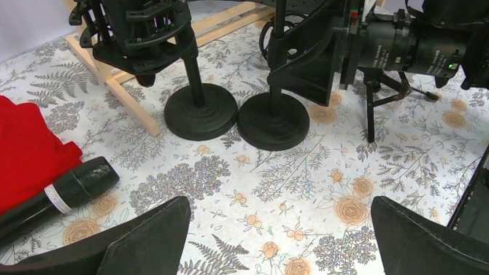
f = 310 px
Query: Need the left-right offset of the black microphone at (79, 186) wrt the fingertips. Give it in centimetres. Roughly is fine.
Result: 23 centimeters to the left
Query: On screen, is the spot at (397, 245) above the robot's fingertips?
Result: No
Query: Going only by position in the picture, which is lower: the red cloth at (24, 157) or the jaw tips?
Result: The jaw tips
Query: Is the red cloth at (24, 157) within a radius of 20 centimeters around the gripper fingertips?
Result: No
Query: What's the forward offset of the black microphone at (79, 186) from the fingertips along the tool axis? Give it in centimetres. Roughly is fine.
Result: 12 centimeters
